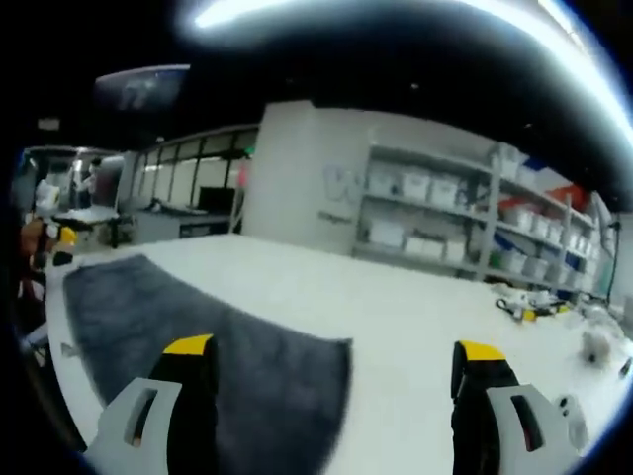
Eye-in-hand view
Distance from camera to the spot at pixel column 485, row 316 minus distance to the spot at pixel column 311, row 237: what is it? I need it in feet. approximately -7.9 ft
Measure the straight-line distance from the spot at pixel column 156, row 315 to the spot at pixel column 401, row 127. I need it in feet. approximately 10.2 ft
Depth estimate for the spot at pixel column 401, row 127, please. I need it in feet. approximately 8.1 ft
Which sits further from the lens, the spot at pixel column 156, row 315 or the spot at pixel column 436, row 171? the spot at pixel column 436, row 171
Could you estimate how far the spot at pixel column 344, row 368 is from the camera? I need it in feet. approximately 0.8 ft
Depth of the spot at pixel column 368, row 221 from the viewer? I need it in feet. approximately 8.9 ft
